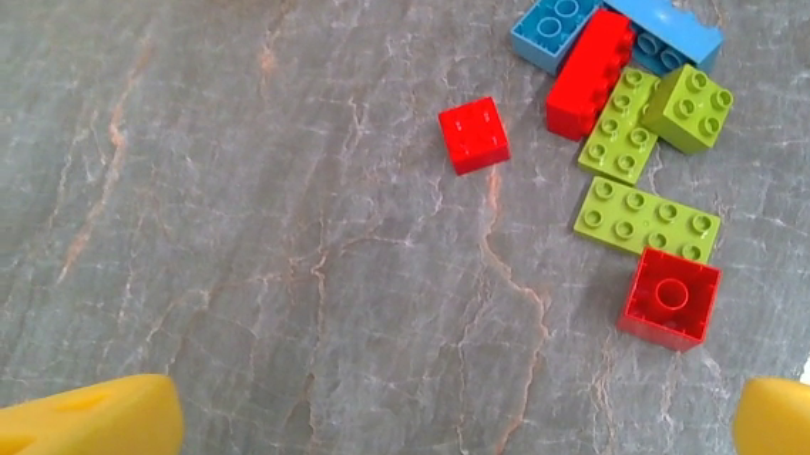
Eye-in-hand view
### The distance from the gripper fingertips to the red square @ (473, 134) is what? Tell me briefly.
roughly 21.7 cm

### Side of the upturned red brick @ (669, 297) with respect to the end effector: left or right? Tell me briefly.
Right for the upturned red brick @ (669, 297).

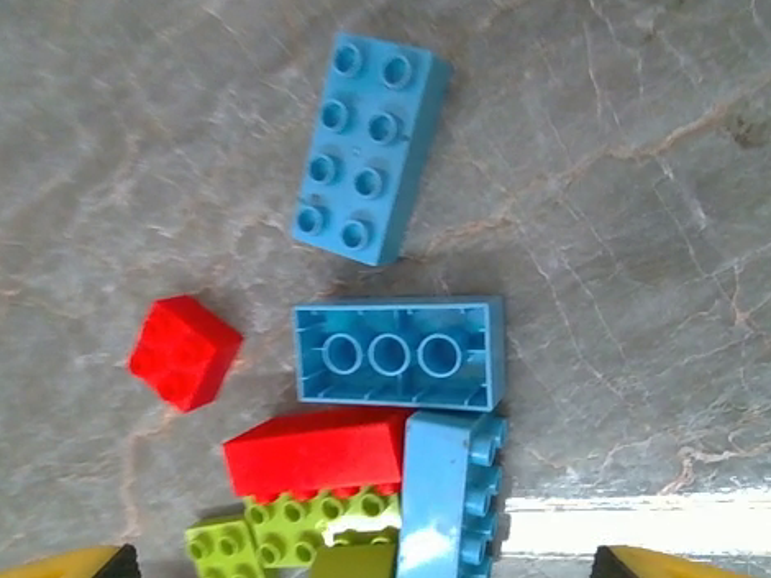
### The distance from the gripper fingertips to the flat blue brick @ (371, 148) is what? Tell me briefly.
roughly 13.3 cm

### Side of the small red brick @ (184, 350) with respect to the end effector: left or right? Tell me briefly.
Left for the small red brick @ (184, 350).

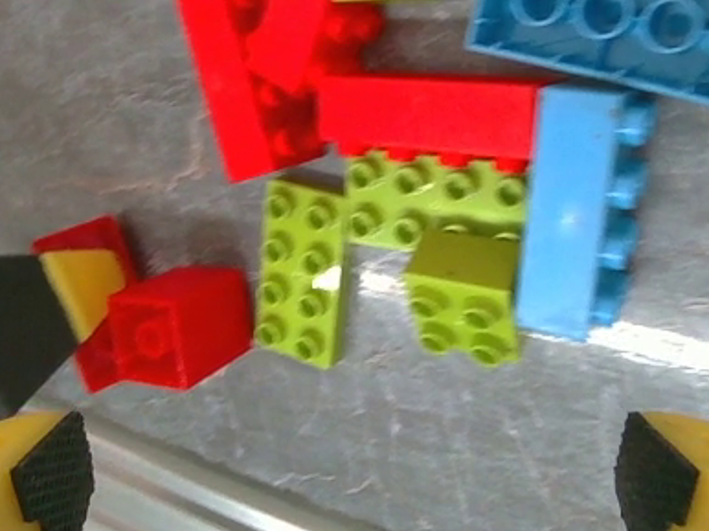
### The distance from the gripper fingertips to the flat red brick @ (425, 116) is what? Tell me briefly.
roughly 11.4 cm

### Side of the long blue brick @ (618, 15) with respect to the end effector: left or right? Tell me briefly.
Right for the long blue brick @ (618, 15).

